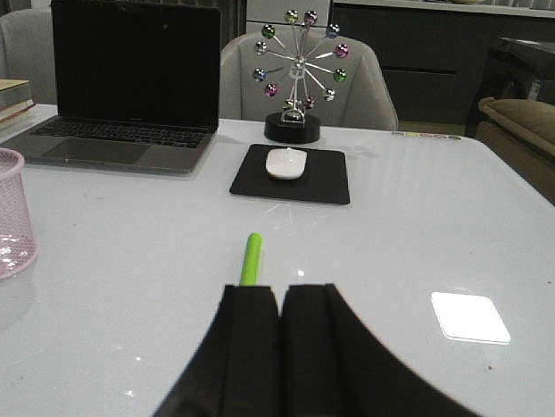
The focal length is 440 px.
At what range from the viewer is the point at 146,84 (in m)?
0.79

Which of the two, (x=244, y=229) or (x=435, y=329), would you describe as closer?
(x=435, y=329)

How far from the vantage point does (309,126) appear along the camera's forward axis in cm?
78.8

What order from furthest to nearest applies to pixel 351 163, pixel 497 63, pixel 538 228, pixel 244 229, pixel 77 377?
pixel 497 63, pixel 351 163, pixel 538 228, pixel 244 229, pixel 77 377

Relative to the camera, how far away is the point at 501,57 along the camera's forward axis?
199.9 cm

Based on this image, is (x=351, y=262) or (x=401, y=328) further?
(x=351, y=262)

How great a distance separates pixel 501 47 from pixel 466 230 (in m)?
1.86

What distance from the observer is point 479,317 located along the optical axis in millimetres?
398

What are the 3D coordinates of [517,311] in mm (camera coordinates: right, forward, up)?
(218, 409, -93)

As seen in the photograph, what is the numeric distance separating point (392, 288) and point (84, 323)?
0.28 metres

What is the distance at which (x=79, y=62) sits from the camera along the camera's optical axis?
78.8 cm

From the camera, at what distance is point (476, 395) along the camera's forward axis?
32.3 cm

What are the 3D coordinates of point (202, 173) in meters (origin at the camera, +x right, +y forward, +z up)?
(-0.109, 0.642, 0.051)

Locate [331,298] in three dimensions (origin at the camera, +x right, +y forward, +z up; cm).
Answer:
(1.3, 10.8, -2.2)

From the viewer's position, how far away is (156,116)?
0.81 metres

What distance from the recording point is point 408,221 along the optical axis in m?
0.55

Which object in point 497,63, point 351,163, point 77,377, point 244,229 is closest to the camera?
point 77,377

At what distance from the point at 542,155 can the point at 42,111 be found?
1.27 meters

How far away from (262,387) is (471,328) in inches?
14.00

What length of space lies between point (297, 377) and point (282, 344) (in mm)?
12

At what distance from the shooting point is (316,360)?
0.292 ft

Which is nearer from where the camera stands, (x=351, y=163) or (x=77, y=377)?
(x=77, y=377)

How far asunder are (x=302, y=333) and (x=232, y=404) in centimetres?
2.5
